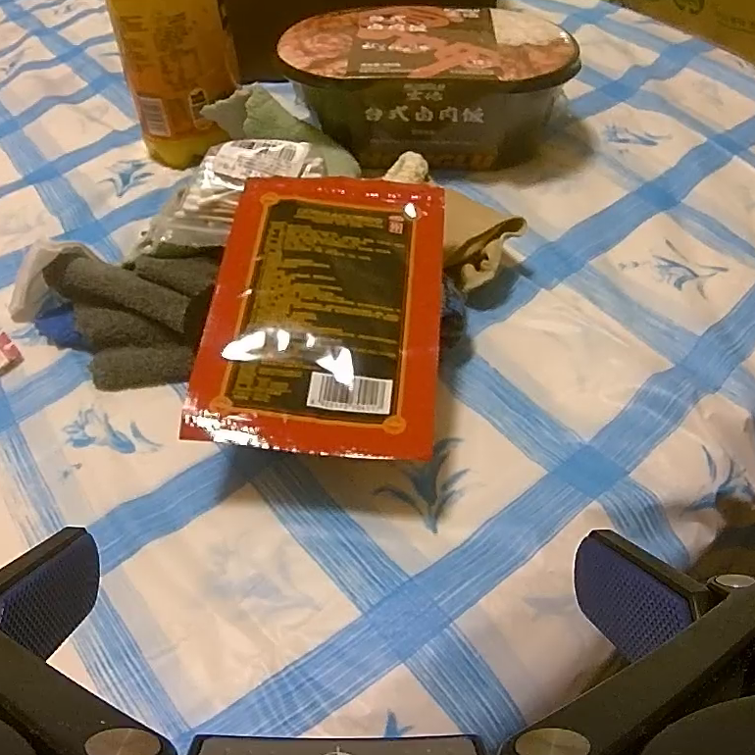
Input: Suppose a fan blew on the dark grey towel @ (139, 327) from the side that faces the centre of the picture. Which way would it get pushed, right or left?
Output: Left
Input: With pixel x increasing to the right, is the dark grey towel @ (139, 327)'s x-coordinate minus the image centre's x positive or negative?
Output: Negative
